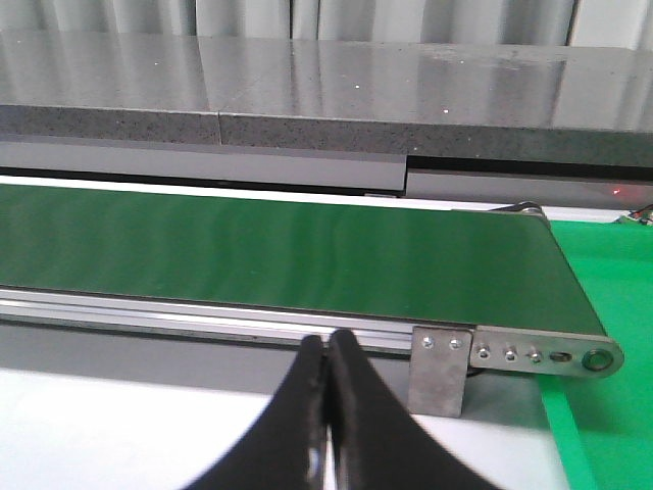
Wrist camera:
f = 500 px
Question: How far ahead of your fingertips is the metal bracket at pixel x=441, y=349, counting only the way the gripper faces, in cm?
Answer: 15.8

Question: Side offset from my fingertips to the metal bracket at pixel x=441, y=349, in cm? Use signs: + is right.
Answer: 6.6

